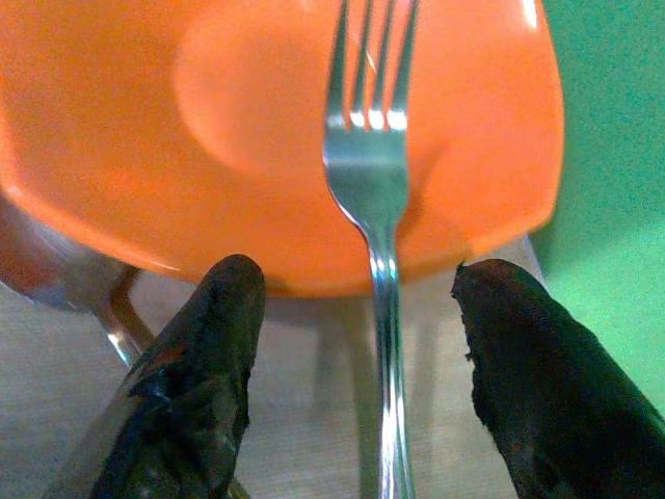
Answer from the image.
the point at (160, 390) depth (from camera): 6.2 cm
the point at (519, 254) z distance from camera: 19.3 cm
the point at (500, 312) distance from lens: 8.2 cm
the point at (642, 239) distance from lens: 15.2 cm
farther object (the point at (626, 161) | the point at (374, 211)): the point at (626, 161)
